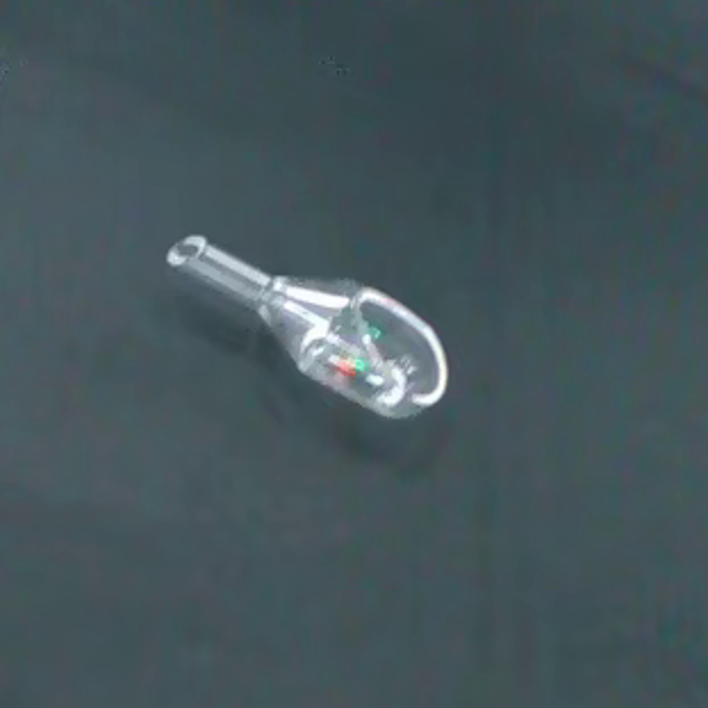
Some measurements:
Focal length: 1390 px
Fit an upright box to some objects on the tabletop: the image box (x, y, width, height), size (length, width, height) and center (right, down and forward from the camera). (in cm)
1. small glass pear-shaped flask: [166, 237, 282, 182], [10.6, 3.1, 2.1], [-1.5, -1.1, 48.9] cm

